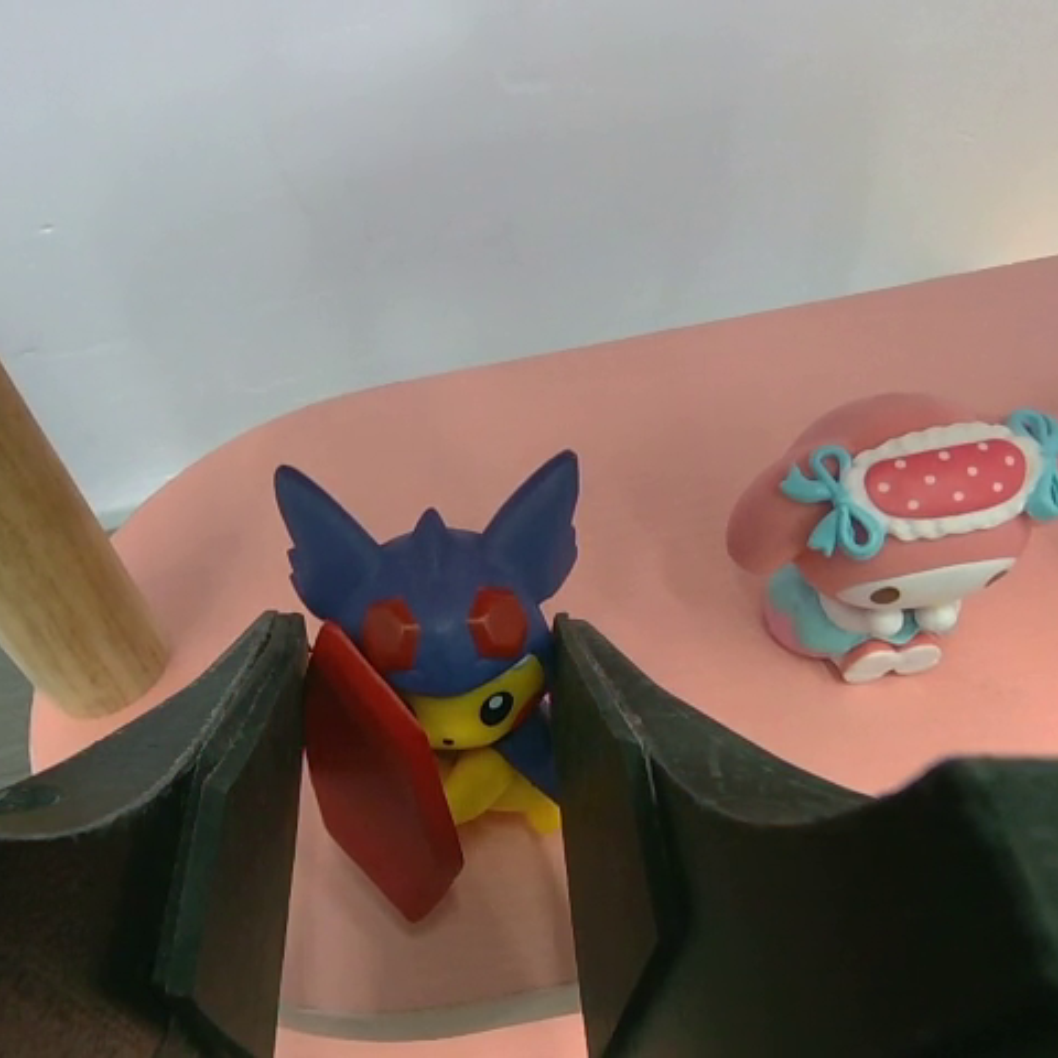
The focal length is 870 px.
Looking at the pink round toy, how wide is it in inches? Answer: 1.6 in
